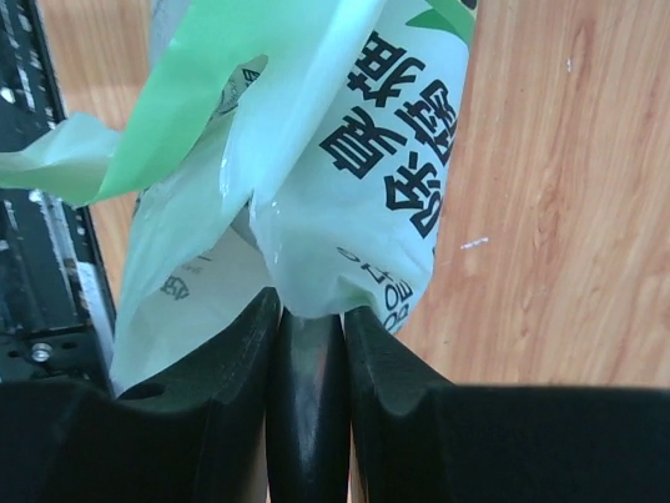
The point at (653, 300) is more remote from the camera than the point at (388, 402) by 457 mm.
The point at (459, 291) sits 442 mm from the camera.
The distance of the point at (431, 383) from the point at (653, 300) is about 551 mm.
